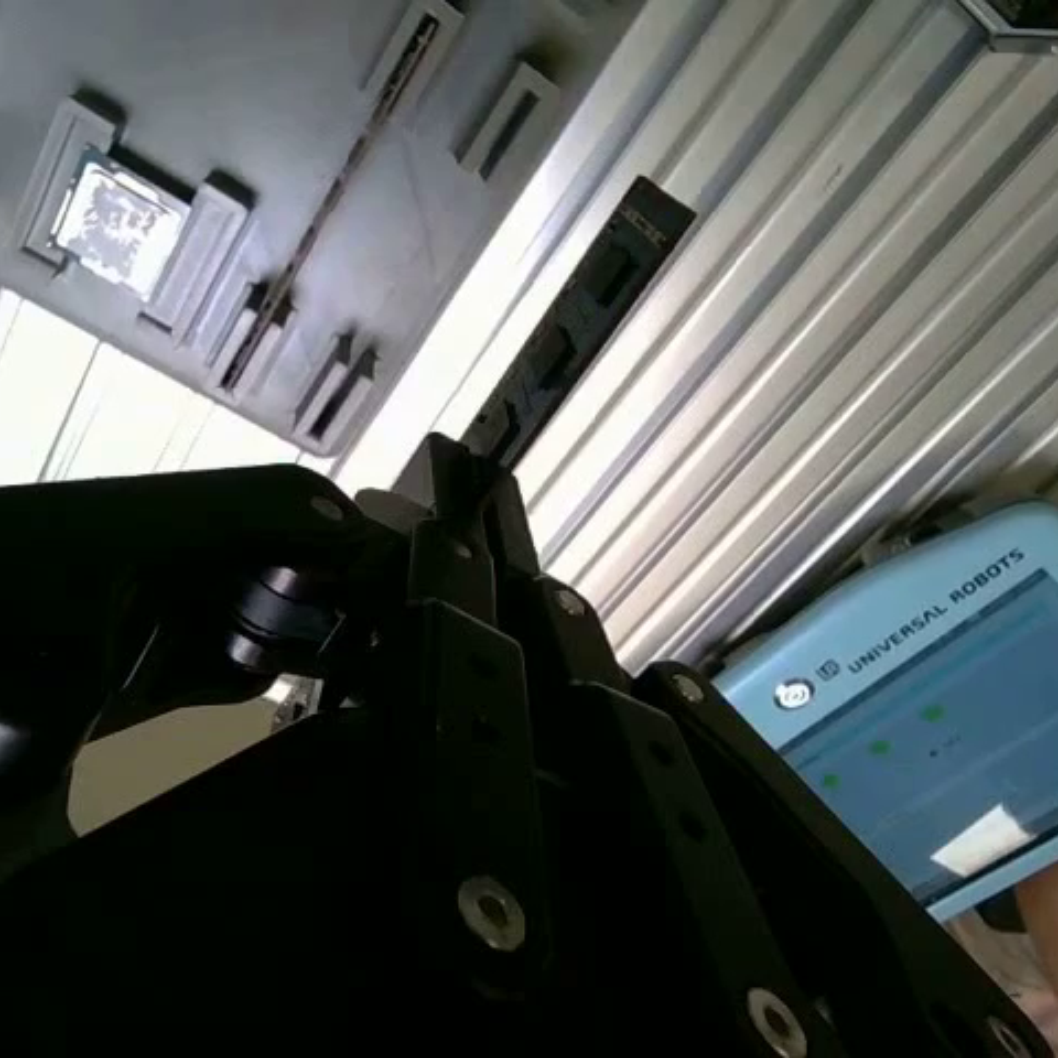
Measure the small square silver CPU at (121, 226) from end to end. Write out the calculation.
Physical size ≈ 3.7 cm
Edges: (66, 197), (171, 253)
Size in the image = sqrt((171 - 66)^2 + (253 - 197)^2) = 119 px
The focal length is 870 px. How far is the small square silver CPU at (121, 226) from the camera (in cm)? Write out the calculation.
Distance = focal length * physical size / size in the image = 870 * 3.7 / 119 = 27.1 cm
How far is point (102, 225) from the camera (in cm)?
28.8
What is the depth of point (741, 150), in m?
0.293
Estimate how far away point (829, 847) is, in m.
0.093
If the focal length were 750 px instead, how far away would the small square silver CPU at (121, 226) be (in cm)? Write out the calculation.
Distance = focal length * physical size / size in the image = 750 * 3.7 / 119 = 23.3 cm
